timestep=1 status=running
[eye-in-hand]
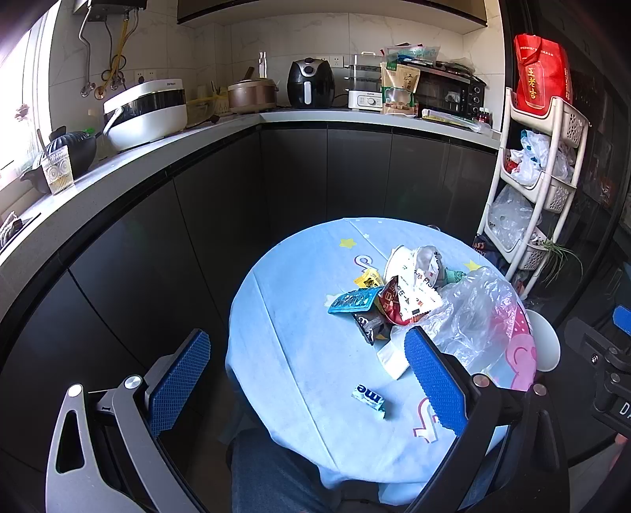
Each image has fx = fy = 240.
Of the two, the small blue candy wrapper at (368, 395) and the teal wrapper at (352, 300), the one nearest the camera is the small blue candy wrapper.
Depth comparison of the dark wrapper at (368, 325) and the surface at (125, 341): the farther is the surface at (125, 341).
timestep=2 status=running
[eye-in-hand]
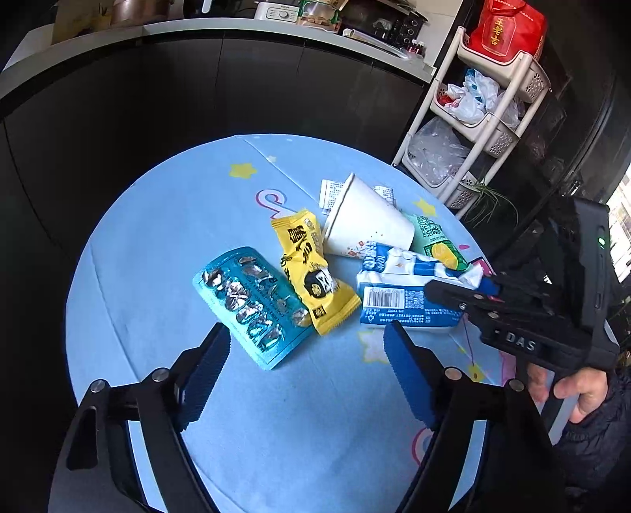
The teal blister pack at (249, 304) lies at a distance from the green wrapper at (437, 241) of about 22.2cm.
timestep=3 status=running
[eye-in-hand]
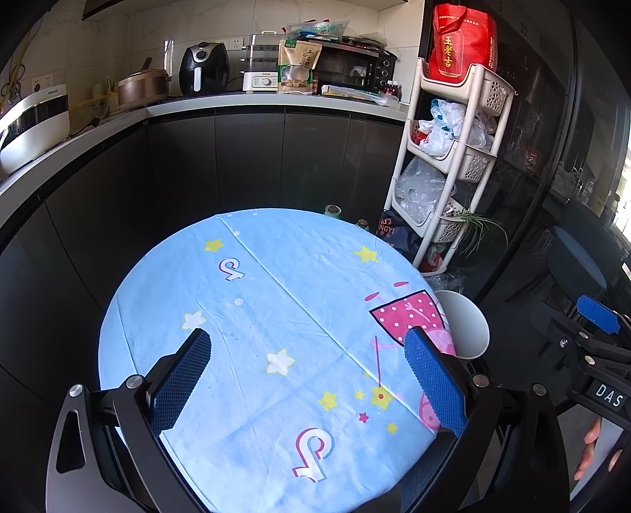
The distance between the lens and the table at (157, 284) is 35.1cm.
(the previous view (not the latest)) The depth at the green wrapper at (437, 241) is 26.0cm.
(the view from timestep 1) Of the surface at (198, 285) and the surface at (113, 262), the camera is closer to the surface at (113, 262).
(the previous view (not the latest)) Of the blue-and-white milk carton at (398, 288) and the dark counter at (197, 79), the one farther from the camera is the dark counter.
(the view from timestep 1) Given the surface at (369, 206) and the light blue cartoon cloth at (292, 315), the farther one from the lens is the surface at (369, 206).
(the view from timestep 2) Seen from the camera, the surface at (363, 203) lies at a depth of 21.9cm.
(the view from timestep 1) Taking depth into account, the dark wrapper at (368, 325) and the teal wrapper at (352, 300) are 5.1cm apart.
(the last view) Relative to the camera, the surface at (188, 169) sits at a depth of 95.6cm.
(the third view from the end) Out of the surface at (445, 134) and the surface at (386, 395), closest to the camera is the surface at (386, 395).
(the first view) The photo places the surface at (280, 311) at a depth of 38.0cm.
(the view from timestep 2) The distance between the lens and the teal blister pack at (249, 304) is 18.2cm.
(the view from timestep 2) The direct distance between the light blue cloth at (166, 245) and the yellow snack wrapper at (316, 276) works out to 14.7cm.
